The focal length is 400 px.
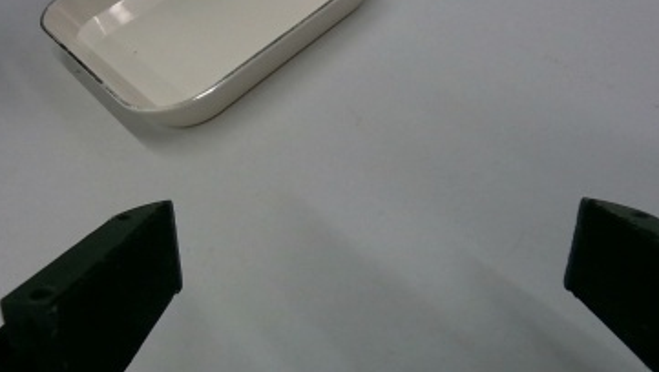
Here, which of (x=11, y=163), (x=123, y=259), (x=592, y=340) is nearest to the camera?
(x=123, y=259)

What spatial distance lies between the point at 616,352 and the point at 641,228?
0.055 m

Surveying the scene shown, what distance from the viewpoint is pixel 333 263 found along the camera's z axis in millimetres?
132

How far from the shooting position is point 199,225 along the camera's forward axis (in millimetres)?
150

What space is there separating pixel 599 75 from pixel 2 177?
26.4 cm

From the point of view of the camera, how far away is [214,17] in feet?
0.733

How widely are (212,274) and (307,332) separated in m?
0.040

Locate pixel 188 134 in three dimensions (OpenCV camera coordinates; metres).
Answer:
(-0.063, -0.023, 0.178)

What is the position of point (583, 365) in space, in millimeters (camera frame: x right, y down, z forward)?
(67, 48, 104)

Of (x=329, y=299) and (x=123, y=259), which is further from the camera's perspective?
(x=329, y=299)

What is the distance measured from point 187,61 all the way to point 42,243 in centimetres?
10.7

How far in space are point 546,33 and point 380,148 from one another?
98 mm

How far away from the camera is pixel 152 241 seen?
8.1cm

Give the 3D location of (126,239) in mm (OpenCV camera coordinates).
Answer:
(-37, 10, 73)

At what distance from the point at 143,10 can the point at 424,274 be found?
0.230m

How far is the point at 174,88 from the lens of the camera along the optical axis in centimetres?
19.4

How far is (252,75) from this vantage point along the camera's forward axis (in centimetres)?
17.8

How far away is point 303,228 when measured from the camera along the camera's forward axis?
14.1 centimetres

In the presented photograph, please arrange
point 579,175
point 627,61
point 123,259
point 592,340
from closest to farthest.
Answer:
point 123,259
point 592,340
point 579,175
point 627,61

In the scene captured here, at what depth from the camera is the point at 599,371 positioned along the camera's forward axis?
103 mm

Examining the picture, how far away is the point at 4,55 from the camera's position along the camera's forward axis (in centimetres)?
24.3

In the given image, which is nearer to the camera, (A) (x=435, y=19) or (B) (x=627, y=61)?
(B) (x=627, y=61)

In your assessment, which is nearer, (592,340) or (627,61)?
(592,340)
